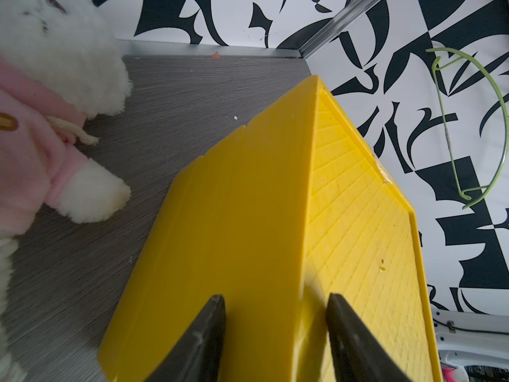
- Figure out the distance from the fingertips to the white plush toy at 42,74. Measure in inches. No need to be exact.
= 8
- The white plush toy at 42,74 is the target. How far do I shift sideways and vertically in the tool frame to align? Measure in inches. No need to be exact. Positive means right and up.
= -6, 3
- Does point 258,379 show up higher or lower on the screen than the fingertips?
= lower
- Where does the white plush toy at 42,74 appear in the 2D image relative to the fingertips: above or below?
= above
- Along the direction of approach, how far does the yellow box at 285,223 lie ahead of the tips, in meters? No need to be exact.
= 0.02
